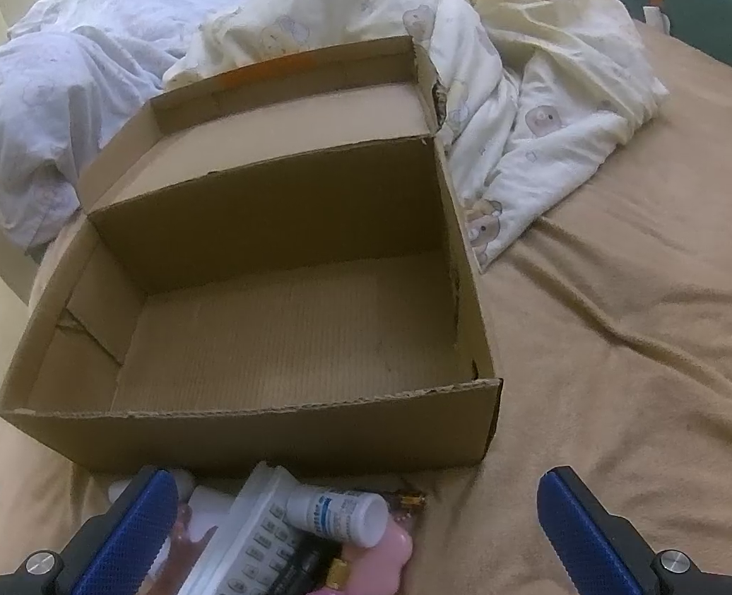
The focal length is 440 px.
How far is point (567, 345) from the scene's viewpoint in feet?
0.866

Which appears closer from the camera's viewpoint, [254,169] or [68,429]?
[68,429]

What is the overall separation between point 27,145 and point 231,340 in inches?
17.10

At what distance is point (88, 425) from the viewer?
181mm

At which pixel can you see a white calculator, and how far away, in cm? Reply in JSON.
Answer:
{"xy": [237, 572], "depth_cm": 17.0}

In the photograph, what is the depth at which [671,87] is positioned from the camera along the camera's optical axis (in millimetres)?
523

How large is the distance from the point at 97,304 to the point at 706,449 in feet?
1.440

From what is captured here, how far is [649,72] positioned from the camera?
1.400 feet

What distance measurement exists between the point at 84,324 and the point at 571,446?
344 millimetres

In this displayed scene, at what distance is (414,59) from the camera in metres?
0.378

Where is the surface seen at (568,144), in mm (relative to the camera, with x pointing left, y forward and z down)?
(-186, 357, -146)

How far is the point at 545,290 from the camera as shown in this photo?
30.0cm

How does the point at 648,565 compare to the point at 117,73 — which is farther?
the point at 117,73

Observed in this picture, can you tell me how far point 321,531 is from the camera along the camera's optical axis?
184mm

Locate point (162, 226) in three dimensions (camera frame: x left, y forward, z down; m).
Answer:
(0.158, 0.312, -0.059)

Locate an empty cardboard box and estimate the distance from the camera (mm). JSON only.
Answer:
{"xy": [251, 444], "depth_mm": 189}

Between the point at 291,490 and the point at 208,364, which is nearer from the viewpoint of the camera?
the point at 291,490

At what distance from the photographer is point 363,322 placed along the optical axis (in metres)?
0.306

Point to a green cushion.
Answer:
(718, 10)

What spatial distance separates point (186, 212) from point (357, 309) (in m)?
0.148
